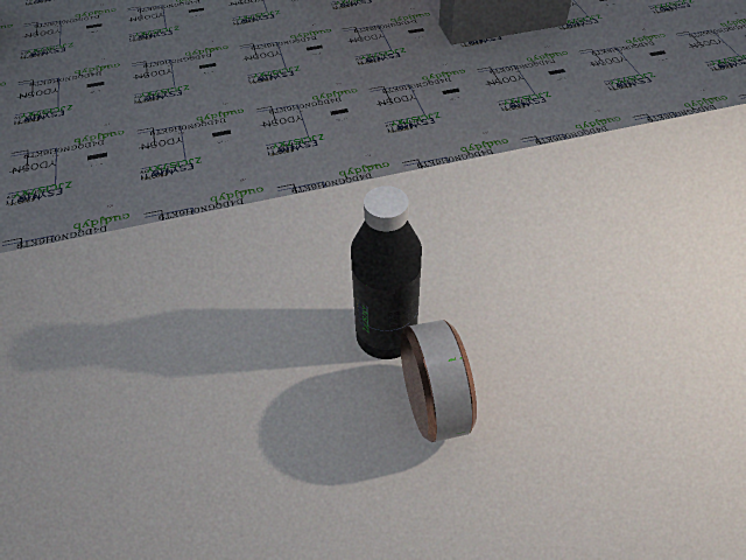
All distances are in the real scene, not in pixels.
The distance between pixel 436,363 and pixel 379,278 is 7 centimeters.
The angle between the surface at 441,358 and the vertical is 80°.
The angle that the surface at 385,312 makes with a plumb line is 0°.
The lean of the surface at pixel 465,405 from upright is 33°.
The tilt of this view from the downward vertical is 39°.
